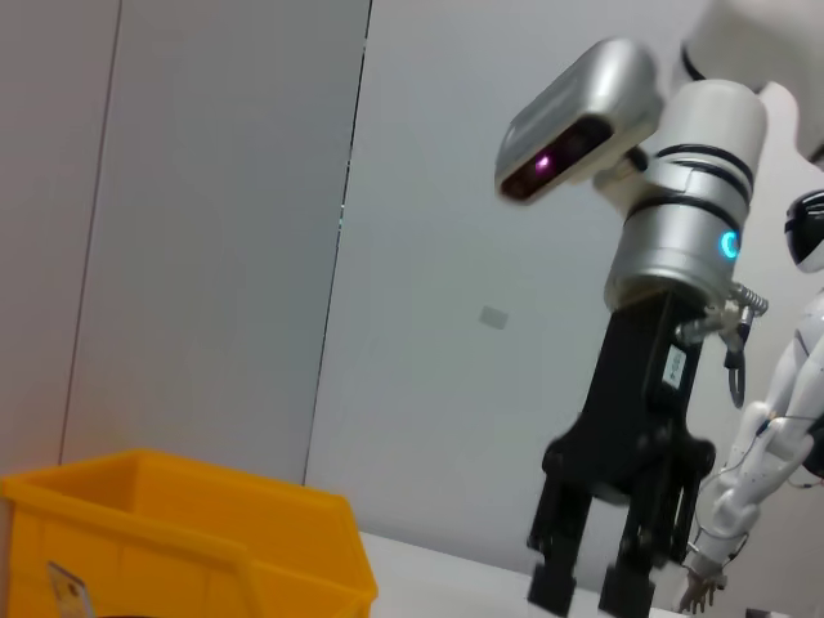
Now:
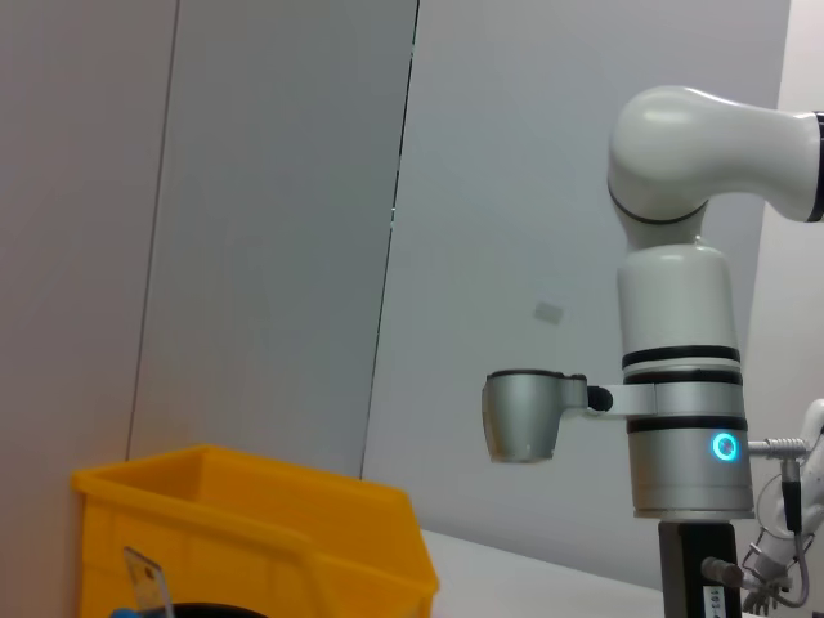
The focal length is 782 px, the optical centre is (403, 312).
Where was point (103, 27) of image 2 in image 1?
[41, 20]
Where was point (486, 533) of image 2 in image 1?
[428, 537]
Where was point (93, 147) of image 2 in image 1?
[27, 143]
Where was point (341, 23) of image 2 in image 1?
[291, 23]
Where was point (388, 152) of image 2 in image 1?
[337, 154]
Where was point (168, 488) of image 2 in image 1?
[101, 494]
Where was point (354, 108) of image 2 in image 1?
[303, 109]
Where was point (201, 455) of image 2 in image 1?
[137, 460]
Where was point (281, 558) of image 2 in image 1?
[216, 568]
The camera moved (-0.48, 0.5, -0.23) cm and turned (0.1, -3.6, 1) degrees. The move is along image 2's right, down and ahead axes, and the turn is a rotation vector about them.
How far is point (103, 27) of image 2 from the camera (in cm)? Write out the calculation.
Match in image 1: (41, 20)
Lens distortion: small
Corrected for the turn = (41, 20) rotated by (-0.1, 3.6, -1) degrees = (94, 35)
Disparity in x = 94 − 103 = -9 px, too small to triangulate
Depth by eye ≈ 50.0 cm
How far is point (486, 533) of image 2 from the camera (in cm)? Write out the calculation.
Match in image 1: (428, 537)
Lens distortion: small
Corrected for the turn = (428, 537) rotated by (-0.1, 3.6, -1) degrees = (481, 539)
Disparity in y = 539 − 533 = 6 px, too small to triangulate
Depth by eye ≈ 90.1 cm
